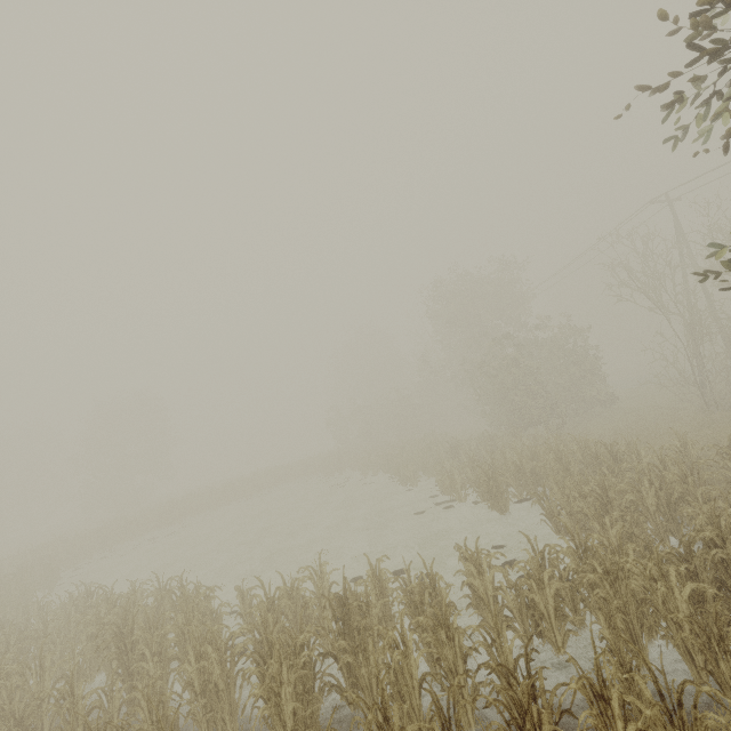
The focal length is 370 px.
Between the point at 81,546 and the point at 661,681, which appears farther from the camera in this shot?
the point at 81,546

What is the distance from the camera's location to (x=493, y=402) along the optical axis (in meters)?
23.8

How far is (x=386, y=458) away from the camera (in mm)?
25156

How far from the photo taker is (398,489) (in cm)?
2214

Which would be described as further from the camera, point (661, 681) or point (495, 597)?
point (495, 597)

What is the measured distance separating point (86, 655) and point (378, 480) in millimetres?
18822

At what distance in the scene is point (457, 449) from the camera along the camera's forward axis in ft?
65.7

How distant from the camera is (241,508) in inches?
1154

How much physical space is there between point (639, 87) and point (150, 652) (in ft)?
41.5

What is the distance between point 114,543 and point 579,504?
105 ft

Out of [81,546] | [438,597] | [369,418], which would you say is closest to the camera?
[438,597]

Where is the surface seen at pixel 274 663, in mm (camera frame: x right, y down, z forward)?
(-1352, 4430, 5441)

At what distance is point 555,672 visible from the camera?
6.05m

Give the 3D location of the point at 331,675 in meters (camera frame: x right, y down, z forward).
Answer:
(-0.57, 5.27, 6.21)

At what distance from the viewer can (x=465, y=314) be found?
97.2ft

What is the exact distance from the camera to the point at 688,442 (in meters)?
10.1

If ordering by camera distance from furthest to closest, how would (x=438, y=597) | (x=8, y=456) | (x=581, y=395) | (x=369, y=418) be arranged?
(x=8, y=456), (x=369, y=418), (x=581, y=395), (x=438, y=597)

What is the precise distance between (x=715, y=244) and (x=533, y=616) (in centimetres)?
656

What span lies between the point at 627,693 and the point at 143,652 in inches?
362

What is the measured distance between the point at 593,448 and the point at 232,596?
13855 millimetres

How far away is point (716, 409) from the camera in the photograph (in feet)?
54.3
